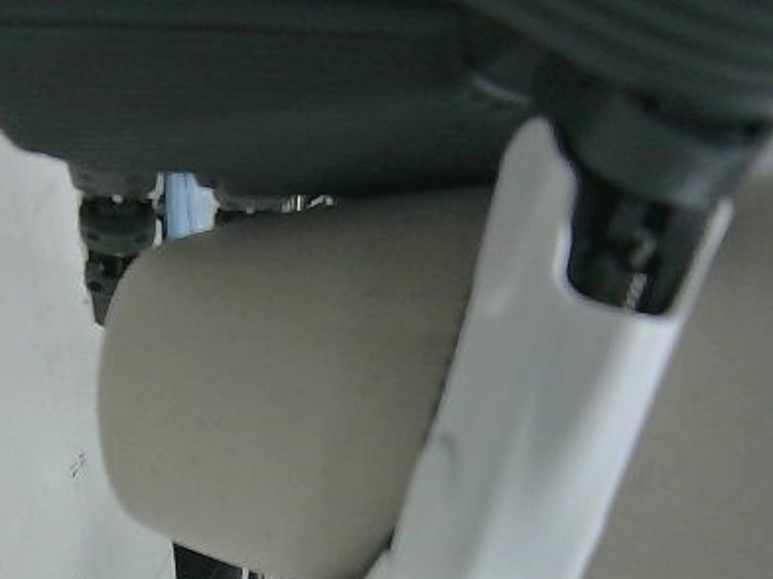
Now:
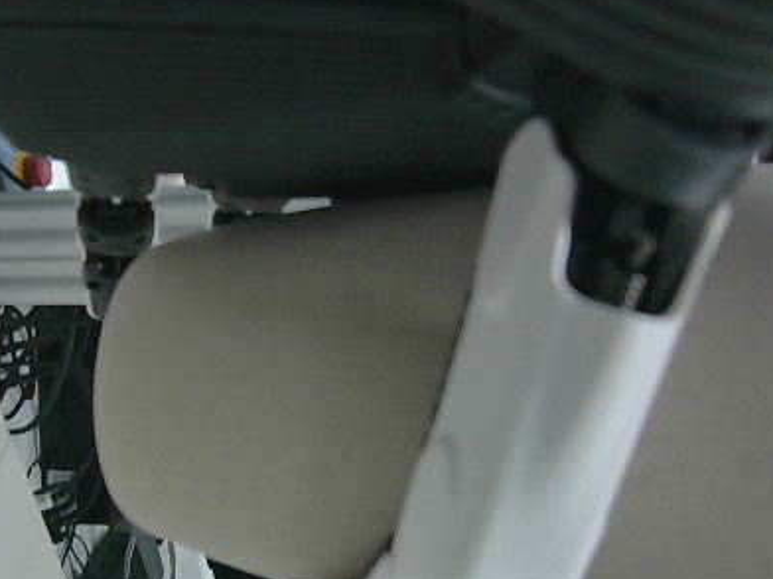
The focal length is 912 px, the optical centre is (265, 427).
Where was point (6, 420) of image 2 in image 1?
hidden
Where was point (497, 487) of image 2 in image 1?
moved
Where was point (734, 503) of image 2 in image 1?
moved
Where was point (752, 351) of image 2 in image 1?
moved
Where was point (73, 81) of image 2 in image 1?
on the gripper
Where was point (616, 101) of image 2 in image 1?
on the gripper
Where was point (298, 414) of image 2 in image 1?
moved
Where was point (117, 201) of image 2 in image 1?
on the gripper
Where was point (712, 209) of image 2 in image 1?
on the gripper
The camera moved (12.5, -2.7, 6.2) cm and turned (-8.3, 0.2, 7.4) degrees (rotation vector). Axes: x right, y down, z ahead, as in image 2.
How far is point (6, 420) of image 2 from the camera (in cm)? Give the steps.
Same point in image 1: hidden, so can't triangulate
Estimated depth ≈ 69.5 cm
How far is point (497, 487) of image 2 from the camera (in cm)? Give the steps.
Same point in image 1: it moved, so can't triangulate
Estimated depth ≈ 8.2 cm
